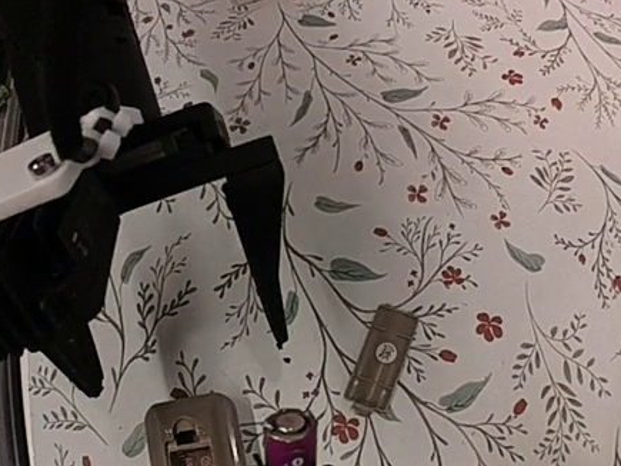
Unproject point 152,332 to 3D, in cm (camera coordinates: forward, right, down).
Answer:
(26.9, -9.2, 5.8)

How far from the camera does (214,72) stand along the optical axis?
366mm

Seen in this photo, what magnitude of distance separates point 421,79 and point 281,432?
0.313m

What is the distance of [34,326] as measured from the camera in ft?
0.294

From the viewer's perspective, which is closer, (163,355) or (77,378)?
(77,378)

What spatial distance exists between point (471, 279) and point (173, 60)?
0.948 feet

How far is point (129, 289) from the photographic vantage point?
28.4 centimetres

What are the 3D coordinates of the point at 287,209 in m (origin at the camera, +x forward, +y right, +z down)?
(0.300, -0.014, -0.015)

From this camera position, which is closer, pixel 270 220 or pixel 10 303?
pixel 10 303

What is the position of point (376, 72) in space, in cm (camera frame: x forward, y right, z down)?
(35.0, 5.0, -12.0)

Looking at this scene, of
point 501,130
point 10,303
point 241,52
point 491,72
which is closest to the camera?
point 10,303

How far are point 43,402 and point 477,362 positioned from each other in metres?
0.253

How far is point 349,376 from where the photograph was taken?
24.9cm

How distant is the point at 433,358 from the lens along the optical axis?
24.9cm

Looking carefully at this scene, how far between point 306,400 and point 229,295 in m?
0.076

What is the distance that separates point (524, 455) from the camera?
219mm

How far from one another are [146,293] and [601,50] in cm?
40.7

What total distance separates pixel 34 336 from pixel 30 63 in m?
0.112

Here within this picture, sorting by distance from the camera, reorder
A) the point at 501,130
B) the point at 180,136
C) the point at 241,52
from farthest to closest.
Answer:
the point at 241,52, the point at 501,130, the point at 180,136

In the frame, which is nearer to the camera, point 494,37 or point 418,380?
point 418,380

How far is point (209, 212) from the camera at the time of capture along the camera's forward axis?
304 millimetres

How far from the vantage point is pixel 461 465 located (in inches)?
8.71

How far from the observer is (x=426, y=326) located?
25.8cm
